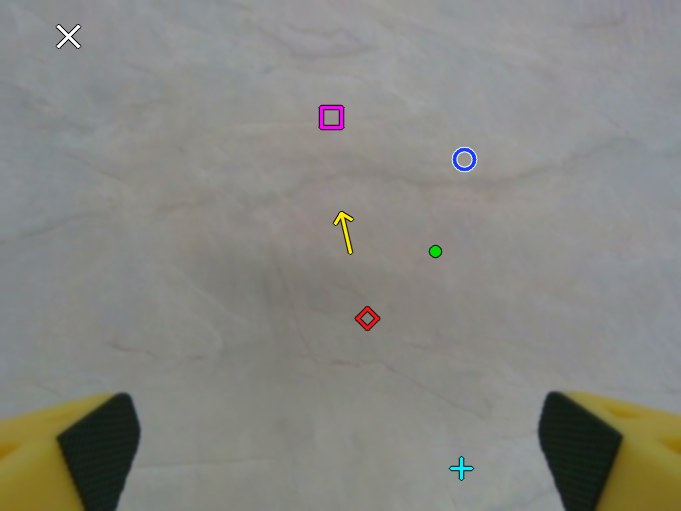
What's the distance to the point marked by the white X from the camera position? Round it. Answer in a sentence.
Relative to the camera, the point marked by the white X sits at a depth of 29 cm.
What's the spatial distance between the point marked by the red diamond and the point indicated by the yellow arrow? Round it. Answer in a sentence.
The real-world distance between the point marked by the red diamond and the point indicated by the yellow arrow is approximately 7 cm.
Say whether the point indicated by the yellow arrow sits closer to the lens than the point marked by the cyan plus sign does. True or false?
false
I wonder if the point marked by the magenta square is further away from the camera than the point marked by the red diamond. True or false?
true
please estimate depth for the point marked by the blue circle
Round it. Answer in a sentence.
Along the camera's viewing axis, the point marked by the blue circle is 28 cm out.
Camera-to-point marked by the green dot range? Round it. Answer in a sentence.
Relative to the camera, the point marked by the green dot sits at a depth of 25 cm.
